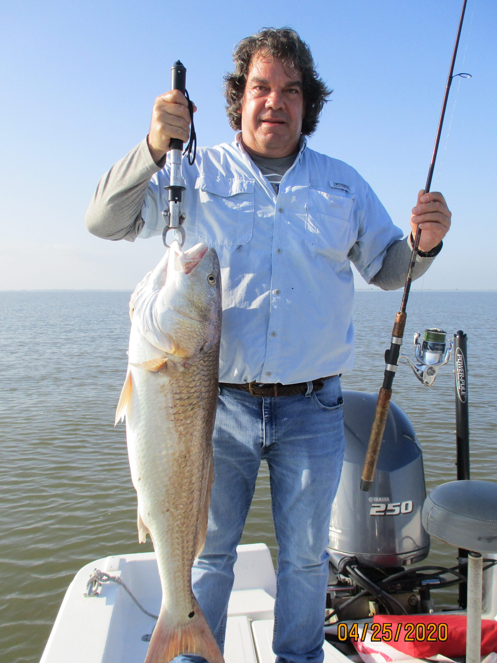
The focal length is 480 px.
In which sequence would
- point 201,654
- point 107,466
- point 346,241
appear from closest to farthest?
point 201,654, point 346,241, point 107,466

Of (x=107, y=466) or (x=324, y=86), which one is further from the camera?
(x=107, y=466)

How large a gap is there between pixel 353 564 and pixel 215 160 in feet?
9.03

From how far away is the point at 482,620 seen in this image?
297cm

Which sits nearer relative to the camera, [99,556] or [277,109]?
[277,109]

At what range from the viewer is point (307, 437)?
236cm

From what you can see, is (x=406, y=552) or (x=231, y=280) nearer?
(x=231, y=280)

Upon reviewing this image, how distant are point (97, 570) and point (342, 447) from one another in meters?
1.80

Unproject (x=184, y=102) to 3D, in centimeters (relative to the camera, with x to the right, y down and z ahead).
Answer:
(-27, -96, 200)

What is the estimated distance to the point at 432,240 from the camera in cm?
249

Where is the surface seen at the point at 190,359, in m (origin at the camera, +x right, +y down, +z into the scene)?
(-0.25, 0.12, 2.11)

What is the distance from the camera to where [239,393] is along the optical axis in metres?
2.36

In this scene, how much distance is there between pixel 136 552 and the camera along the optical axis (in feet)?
19.2

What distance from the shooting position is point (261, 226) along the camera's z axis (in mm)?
2375

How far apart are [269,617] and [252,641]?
355 mm

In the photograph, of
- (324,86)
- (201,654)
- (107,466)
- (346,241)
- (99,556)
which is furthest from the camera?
(107,466)

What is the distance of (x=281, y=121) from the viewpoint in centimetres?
247

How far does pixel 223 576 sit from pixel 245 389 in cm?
92

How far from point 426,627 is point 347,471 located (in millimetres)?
1032

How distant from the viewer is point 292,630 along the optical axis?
2.37 meters

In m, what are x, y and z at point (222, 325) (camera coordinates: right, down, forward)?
(-0.13, -0.03, 2.37)

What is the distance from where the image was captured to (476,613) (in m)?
2.16

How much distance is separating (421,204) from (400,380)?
12207 millimetres
